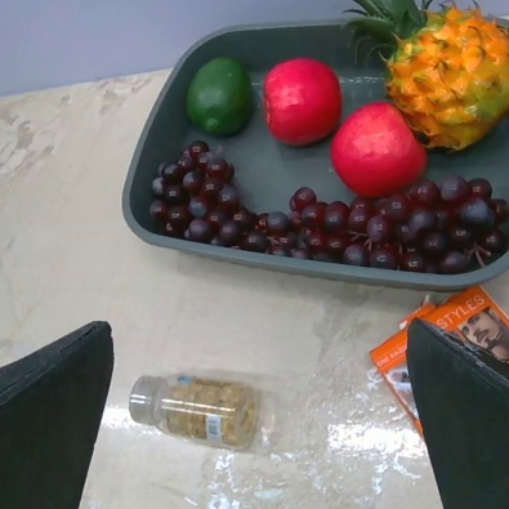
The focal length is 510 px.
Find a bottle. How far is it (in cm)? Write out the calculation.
Location: (217, 414)
Edges: (131, 399), (258, 419)
Size in the image = sqrt((258 - 131)^2 + (419 - 399)^2) = 129 px
Actual size: about 10.2 cm
Distance from the camera = focal length * actual size / size in the image = 510 * 10.2 / 129 = 40.3 cm
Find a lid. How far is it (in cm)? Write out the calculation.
Location: (144, 391)
Edges: (140, 423), (147, 376)
Size in the image = sqrt((147 - 140)^2 + (423 - 376)^2) = 48 px
Actual size: about 3.8 cm
Distance from the camera = focal length * actual size / size in the image = 510 * 3.8 / 48 = 40.4 cm
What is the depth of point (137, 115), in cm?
60.0
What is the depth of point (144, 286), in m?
0.498
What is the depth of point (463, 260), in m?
0.368
